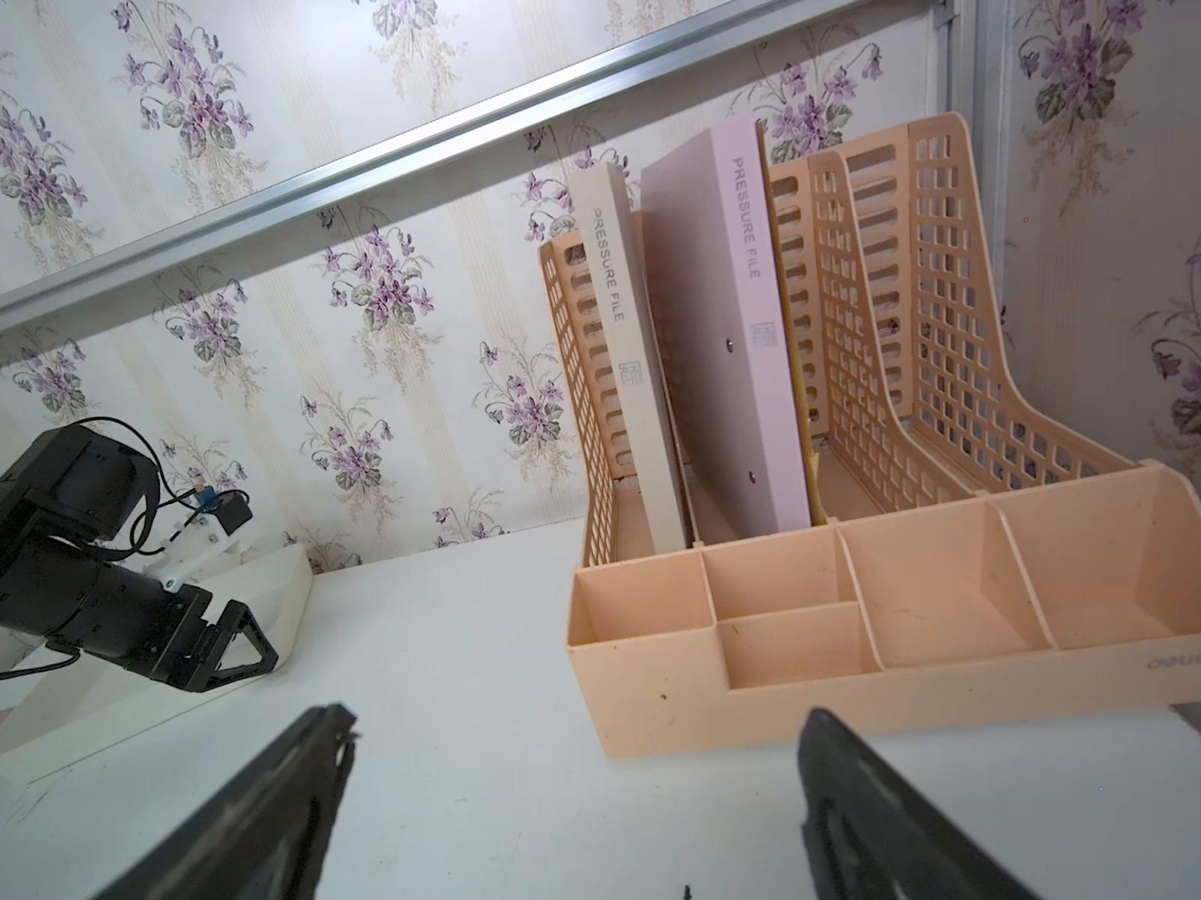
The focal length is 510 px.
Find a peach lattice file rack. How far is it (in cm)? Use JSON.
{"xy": [1014, 579], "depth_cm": 26.8}
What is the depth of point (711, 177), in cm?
25.4
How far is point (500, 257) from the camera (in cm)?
52.4
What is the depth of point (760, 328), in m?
0.269
